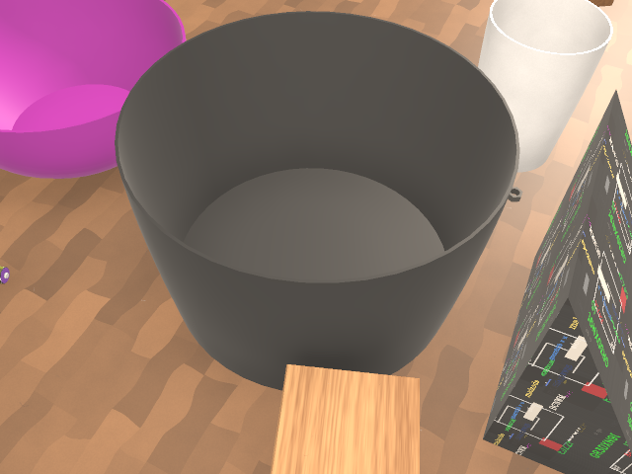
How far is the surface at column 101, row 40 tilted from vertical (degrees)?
about 31°
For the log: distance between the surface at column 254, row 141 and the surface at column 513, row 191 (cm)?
about 18.4 cm
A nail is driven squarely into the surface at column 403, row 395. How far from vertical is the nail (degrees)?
about 0°
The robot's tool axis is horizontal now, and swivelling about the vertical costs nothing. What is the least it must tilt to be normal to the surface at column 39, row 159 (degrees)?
about 11°
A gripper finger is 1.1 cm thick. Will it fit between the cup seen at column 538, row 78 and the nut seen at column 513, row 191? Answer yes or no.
yes
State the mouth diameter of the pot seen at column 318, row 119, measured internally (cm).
about 19.1 cm
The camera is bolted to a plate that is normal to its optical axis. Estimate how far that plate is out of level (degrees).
about 39°
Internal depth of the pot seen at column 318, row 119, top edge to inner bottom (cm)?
about 11.7 cm
